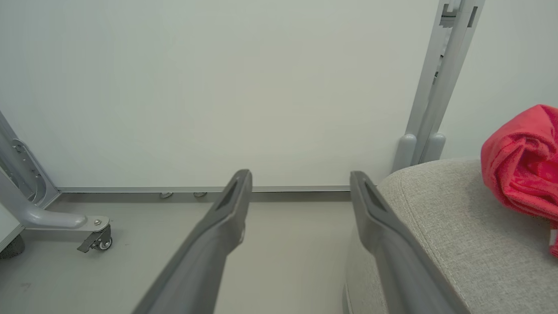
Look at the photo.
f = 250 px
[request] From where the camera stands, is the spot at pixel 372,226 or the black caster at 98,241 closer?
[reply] spot at pixel 372,226
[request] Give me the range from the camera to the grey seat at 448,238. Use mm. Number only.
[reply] 218
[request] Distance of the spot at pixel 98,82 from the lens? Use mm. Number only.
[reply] 534
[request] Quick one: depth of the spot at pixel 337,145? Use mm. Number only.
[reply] 596
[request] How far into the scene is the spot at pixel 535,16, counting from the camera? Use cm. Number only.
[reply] 41.2
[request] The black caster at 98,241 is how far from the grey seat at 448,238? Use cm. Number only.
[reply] 71.5
